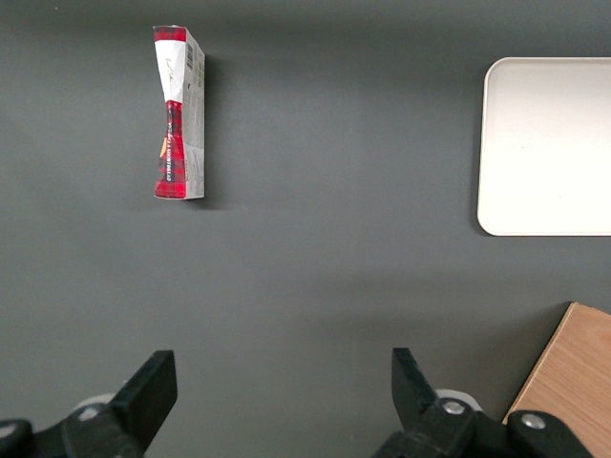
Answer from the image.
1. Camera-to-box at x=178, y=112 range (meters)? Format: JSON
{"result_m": 0.461}
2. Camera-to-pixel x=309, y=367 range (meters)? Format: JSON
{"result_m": 0.610}
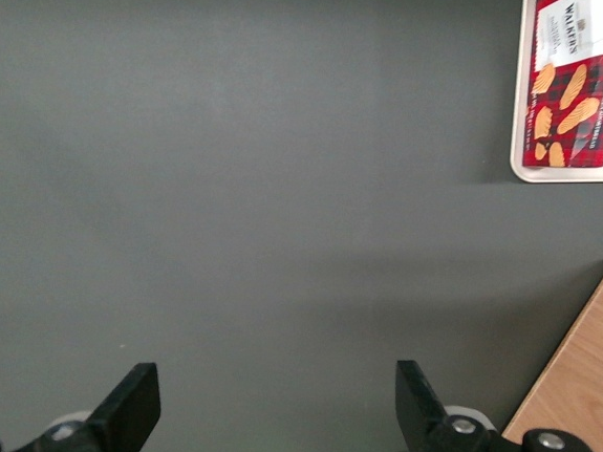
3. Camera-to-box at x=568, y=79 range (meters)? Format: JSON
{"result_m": 0.475}
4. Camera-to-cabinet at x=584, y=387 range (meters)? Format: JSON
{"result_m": 0.532}
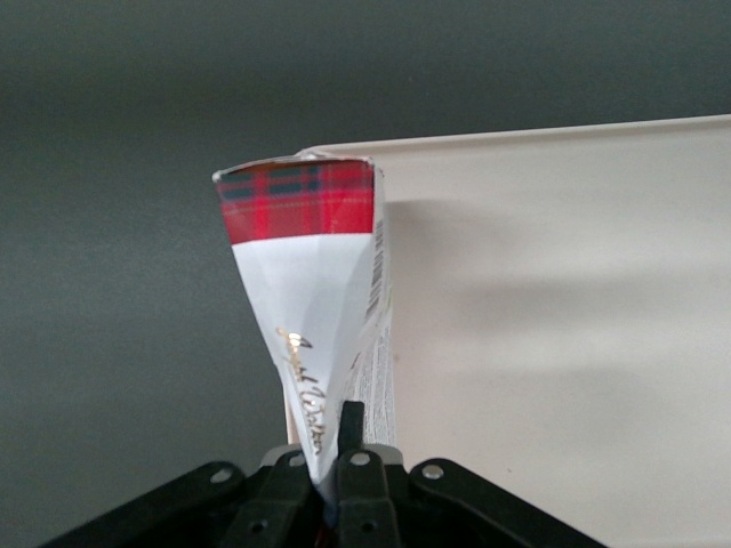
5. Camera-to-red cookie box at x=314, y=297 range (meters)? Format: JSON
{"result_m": 0.110}
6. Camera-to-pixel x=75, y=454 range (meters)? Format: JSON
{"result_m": 0.282}
